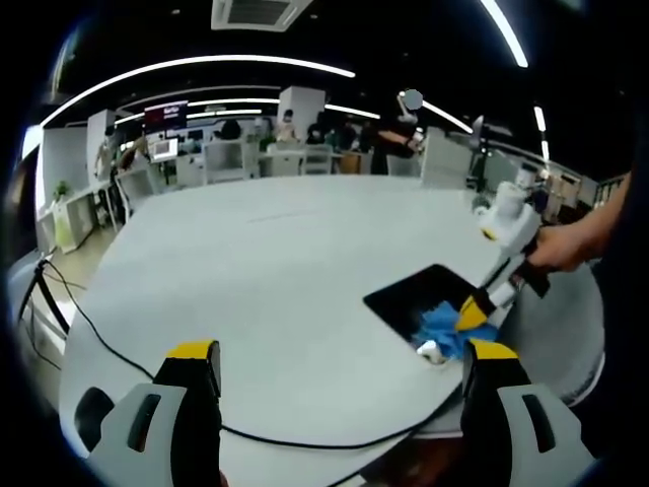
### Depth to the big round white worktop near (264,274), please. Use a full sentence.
The big round white worktop near (264,274) is at a depth of 0.37 meters.

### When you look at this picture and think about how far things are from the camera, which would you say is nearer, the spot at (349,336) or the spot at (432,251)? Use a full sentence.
Looking at the spot at (349,336) and the spot at (432,251), what sits nearer the lens is the spot at (349,336).

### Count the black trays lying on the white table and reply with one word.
One

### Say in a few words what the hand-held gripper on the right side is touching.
A crumpled blue cloth

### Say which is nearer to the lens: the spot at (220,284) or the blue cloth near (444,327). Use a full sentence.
Between the spot at (220,284) and the blue cloth near (444,327), the one closer to the camera is the blue cloth near (444,327).

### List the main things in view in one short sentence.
There is a white table with a black tray, a blue cloth and a black cable, plus yellow-tipped grippers, a person's hand, and an office with people behind.

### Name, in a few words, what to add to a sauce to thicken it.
A cornstarch slurry

